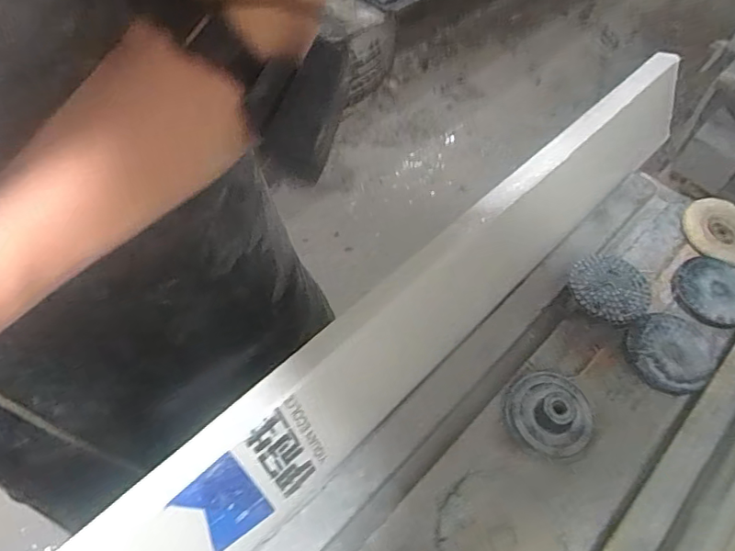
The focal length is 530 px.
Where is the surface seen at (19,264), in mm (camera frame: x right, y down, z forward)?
(-152, -5, 240)

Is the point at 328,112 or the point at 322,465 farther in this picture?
the point at 322,465

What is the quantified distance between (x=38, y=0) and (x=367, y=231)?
1161 millimetres

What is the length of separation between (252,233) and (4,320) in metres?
0.310

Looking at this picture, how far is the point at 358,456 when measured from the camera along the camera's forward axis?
1.439 feet

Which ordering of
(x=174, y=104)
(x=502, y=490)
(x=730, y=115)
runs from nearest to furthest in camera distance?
1. (x=174, y=104)
2. (x=502, y=490)
3. (x=730, y=115)

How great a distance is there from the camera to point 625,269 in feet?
1.689

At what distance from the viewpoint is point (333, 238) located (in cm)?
138.4

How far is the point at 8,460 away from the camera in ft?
1.787

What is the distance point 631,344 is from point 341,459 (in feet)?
0.915

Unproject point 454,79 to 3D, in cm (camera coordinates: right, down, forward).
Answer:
(28.2, -63.5, 170.4)

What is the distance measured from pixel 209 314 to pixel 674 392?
446 millimetres

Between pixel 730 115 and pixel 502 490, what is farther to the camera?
pixel 730 115

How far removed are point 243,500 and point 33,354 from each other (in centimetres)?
23.7

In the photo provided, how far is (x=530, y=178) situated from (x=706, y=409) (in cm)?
24.7

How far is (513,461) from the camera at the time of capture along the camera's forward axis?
1.427 ft

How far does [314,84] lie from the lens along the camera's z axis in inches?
10.25

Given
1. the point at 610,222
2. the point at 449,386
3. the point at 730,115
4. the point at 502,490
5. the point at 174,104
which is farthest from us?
the point at 730,115

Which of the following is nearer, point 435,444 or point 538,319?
point 435,444

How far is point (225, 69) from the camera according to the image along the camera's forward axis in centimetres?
25.7

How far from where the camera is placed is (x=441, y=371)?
0.483 meters

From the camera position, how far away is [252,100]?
0.868 ft

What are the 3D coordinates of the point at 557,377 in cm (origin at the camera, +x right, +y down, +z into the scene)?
(16.9, 9.1, 46.4)
